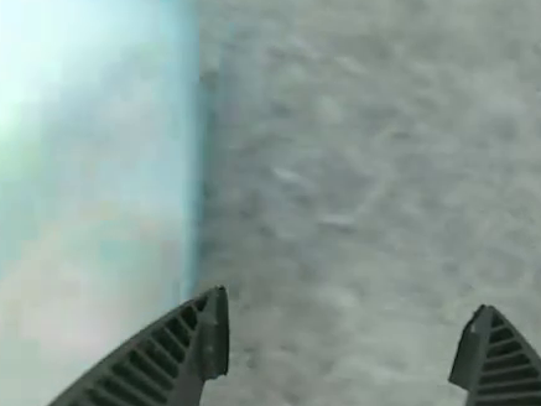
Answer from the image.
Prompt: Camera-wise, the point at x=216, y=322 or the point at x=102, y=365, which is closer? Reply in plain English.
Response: Closer: the point at x=102, y=365

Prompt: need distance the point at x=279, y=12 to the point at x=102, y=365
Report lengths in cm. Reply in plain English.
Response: Estimated: 15.9 centimetres.

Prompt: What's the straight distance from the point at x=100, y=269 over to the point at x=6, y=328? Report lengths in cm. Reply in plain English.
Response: Looks like 3.9 centimetres.

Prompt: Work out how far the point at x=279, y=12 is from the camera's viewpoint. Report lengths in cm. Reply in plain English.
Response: Roughly 21.7 centimetres.

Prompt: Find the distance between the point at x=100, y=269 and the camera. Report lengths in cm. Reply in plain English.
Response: Depth: 20.2 centimetres.

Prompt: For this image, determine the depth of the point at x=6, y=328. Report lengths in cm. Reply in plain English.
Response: About 19.9 centimetres from the camera.

